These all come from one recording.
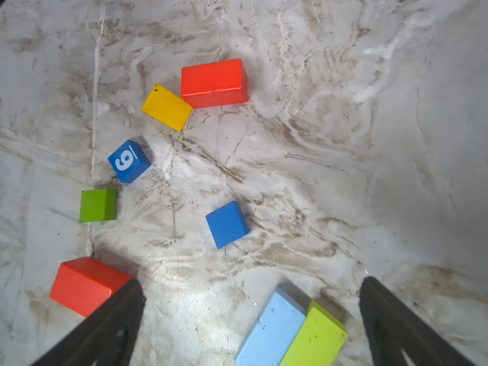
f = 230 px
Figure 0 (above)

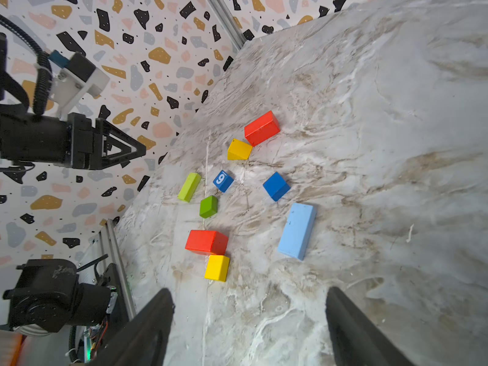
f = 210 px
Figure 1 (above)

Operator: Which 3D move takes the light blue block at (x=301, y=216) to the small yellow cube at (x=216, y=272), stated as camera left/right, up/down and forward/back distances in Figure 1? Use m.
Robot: left: 0.109 / down: 0.078 / forward: 0.035
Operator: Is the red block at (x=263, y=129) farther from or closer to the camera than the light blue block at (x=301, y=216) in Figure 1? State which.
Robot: farther
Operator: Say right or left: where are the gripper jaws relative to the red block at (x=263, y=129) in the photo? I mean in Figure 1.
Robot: left
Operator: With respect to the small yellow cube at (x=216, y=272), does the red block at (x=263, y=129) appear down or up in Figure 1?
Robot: up
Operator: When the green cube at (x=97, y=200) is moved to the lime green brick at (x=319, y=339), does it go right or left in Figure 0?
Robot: right
